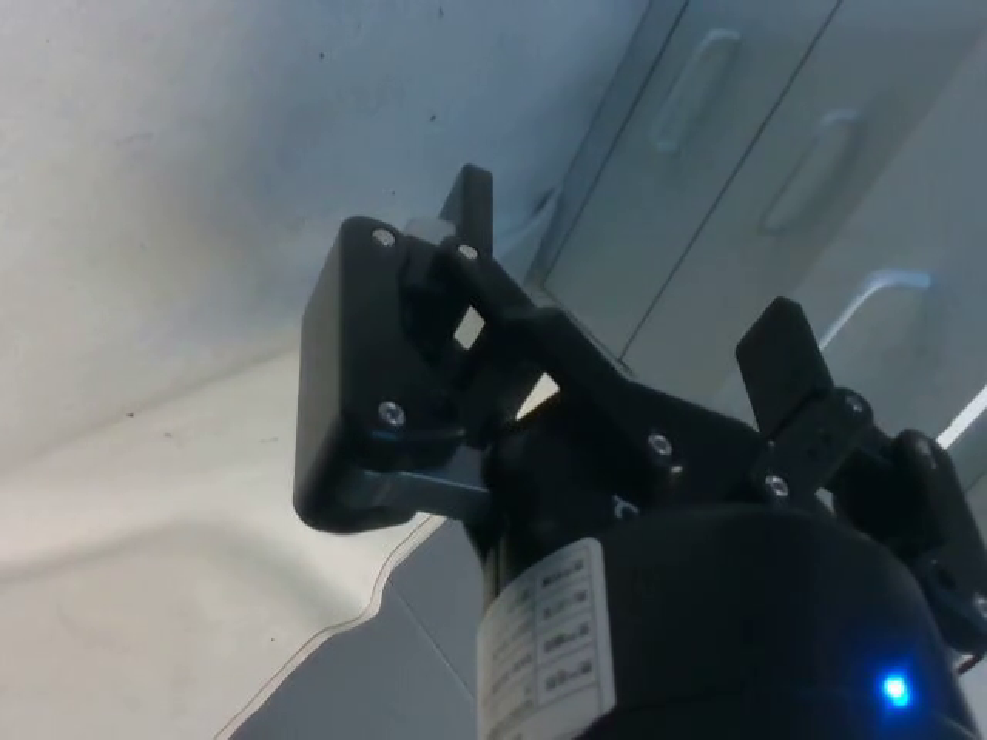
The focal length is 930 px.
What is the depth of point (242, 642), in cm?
73.9
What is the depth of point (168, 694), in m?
0.722
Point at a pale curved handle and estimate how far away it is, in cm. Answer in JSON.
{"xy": [697, 85], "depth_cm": 49.7}
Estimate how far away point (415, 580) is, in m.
1.465
